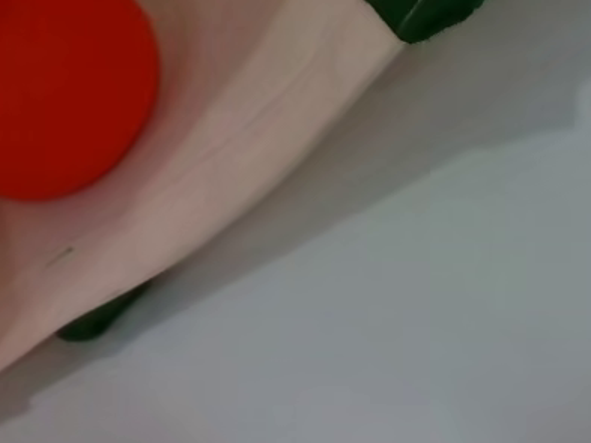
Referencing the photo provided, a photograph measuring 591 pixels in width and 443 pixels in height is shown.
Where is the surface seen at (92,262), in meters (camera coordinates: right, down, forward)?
(-0.066, 0.013, 0.303)

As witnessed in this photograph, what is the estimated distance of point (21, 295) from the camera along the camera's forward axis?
310 millimetres

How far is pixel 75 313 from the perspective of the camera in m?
0.296

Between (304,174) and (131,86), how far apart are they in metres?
0.066

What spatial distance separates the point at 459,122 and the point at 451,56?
28 mm

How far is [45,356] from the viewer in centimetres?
32.0

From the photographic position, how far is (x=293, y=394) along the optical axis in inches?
11.25

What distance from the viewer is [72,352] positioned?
0.317 meters

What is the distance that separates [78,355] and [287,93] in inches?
4.50

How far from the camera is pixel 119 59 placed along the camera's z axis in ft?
0.973

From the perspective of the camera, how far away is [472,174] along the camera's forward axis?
0.299m

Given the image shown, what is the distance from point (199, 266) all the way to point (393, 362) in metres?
0.078

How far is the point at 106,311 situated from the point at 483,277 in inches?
4.84

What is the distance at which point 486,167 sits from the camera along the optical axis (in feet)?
0.979

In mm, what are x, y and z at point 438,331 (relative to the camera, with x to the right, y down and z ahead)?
(44, 34, 280)

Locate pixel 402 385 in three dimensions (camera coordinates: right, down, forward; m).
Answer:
(0.032, 0.050, 0.276)

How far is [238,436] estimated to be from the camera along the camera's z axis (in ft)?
0.938

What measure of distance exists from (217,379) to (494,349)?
0.089m
